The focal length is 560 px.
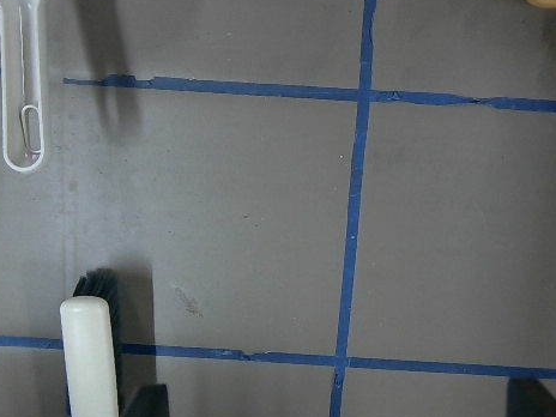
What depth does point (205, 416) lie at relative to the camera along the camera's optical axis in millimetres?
524

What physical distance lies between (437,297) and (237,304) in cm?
17.8

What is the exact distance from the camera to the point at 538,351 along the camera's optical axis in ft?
1.641

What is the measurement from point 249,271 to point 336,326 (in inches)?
3.63

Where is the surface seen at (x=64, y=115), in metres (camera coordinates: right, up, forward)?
(-0.180, 0.078, 0.471)

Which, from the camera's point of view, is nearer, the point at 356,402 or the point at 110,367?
the point at 110,367

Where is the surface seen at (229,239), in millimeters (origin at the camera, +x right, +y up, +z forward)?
(-42, -27, 488)

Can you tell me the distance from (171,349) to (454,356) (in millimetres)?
256

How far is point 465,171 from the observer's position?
469 millimetres

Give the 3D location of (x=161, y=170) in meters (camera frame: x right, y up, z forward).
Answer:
(-0.100, 0.032, 0.478)

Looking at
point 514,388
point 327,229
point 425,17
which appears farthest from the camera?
point 327,229

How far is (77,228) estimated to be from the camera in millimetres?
491

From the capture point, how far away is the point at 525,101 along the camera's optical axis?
45.4 cm

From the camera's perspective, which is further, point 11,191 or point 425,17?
point 11,191

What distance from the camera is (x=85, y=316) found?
0.445 metres

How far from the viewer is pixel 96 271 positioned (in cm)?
49.9

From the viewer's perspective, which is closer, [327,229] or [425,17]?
[425,17]

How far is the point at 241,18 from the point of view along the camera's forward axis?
44.9cm

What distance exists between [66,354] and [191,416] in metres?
0.135

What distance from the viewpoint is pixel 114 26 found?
1.491ft

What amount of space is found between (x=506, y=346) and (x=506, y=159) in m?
0.170

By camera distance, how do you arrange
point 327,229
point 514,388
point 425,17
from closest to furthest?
point 514,388 → point 425,17 → point 327,229

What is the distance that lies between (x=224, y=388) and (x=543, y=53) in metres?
0.401
